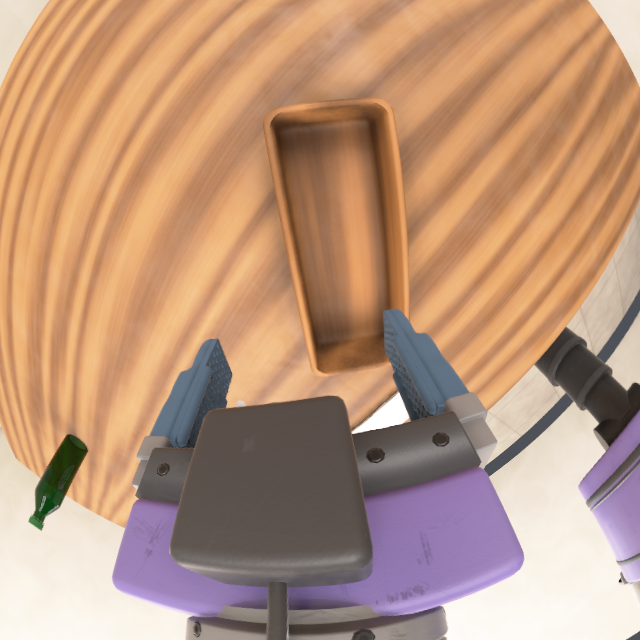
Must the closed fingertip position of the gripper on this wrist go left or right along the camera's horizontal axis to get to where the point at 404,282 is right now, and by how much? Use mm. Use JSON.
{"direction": "right", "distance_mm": 76}

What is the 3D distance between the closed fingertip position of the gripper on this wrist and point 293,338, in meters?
0.129

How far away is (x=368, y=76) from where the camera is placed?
17.0 cm

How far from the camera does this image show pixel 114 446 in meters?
0.373

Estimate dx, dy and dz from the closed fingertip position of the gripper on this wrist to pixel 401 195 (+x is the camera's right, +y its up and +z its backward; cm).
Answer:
(6.7, 10.2, -1.6)

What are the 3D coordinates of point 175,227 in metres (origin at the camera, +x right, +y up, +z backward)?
(-0.135, 0.087, -0.222)

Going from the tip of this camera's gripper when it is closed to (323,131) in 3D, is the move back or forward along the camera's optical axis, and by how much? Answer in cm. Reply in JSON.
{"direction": "forward", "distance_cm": 3.3}

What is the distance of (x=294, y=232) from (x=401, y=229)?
0.090 metres

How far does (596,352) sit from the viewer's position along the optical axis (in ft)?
4.926

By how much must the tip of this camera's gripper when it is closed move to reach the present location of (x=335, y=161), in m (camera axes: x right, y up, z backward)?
(0.023, 0.147, -0.046)

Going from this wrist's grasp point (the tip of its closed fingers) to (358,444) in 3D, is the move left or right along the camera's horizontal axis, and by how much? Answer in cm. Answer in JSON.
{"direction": "right", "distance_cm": 2.0}

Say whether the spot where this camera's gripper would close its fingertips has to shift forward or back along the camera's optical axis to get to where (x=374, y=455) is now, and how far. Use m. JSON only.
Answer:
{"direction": "back", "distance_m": 0.095}

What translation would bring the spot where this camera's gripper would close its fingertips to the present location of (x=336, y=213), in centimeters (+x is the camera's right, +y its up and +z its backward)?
(2.4, 10.7, -6.7)

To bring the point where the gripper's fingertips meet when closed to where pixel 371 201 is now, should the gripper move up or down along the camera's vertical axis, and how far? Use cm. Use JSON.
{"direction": "up", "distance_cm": 11.8}

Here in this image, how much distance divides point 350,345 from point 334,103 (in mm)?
214

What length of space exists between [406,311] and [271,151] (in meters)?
0.159

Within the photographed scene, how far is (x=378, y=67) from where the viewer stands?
0.165 m

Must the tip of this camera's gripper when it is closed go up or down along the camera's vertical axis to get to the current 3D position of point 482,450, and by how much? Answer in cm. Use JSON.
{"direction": "down", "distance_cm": 2.5}

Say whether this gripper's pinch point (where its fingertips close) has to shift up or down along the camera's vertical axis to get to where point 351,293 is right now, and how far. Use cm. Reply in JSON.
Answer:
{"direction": "up", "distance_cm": 4.0}

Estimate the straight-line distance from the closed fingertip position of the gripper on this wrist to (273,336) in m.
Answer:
0.131
